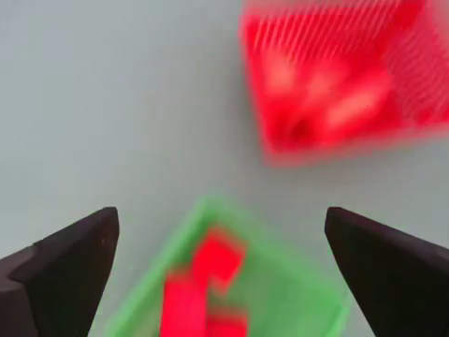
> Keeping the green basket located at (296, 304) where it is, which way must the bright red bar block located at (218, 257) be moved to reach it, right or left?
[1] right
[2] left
[1]
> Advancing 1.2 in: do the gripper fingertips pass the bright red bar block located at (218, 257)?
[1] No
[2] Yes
[1]
